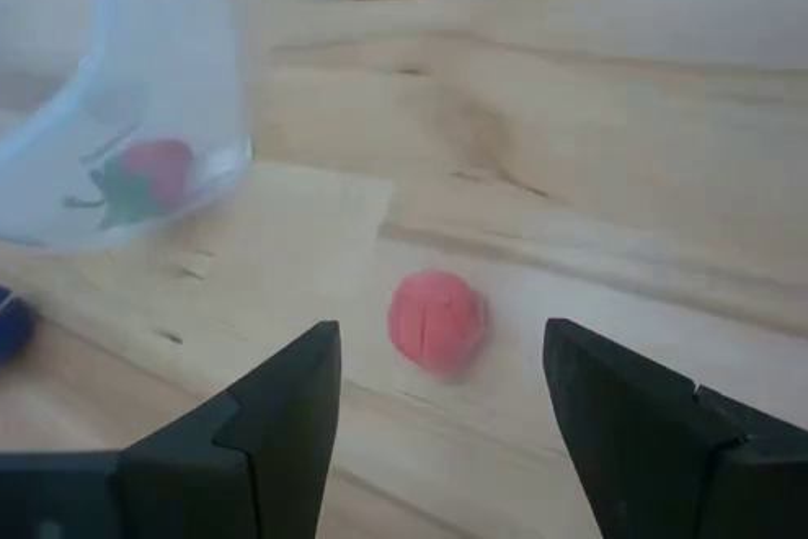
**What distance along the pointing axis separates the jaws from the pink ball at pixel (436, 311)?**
4.6 cm

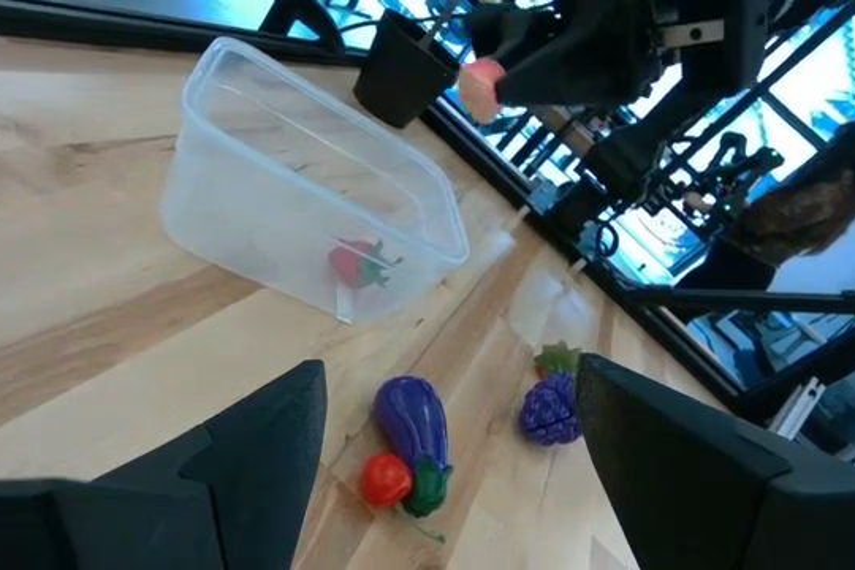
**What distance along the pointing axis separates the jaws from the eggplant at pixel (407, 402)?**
14.6 cm

